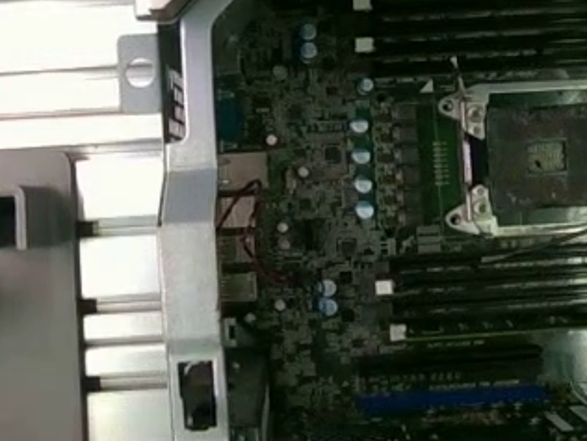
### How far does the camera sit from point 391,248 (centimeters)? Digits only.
36.3

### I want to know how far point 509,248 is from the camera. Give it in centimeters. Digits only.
36.2

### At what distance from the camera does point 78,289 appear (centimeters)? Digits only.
38.1

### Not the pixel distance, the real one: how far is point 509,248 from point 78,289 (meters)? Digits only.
0.218

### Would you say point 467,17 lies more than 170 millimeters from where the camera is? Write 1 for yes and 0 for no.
1

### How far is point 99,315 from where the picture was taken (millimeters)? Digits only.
383

